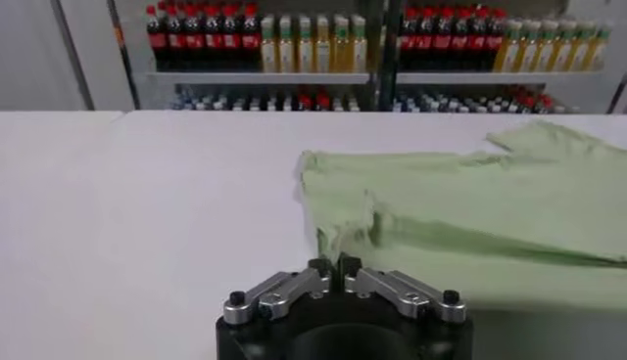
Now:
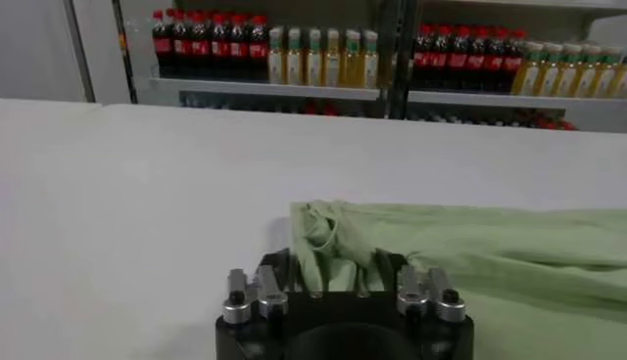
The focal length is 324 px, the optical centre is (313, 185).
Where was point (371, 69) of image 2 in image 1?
[361, 54]
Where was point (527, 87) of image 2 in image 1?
[508, 64]
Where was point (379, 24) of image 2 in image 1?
[366, 6]
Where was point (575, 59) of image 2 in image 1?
[552, 35]
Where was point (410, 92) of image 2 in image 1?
[399, 74]
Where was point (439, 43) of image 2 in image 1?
[424, 26]
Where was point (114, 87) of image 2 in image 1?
[108, 80]
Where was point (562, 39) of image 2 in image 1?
[542, 15]
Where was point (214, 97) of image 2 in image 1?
[209, 87]
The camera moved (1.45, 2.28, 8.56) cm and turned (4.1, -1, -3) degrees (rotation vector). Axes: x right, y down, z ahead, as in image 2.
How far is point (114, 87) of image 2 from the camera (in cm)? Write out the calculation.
Match in image 1: (108, 80)
Lens distortion: small
With the camera's turn undone = (108, 80) rotated by (-4.1, 1, 3) degrees = (125, 96)
Shift in x = 125 − 114 = 11 px
Pixels from centre = 125 − 313 = -188 px
Depth = (focal length × move right − pixels from centre × move ahead) / shift = (324 × 1.45 − (-188) × 8.56) / 11 = (469.8 − (-1609.28)) / 11 = 2079.08 / 11 = 189.0 cm
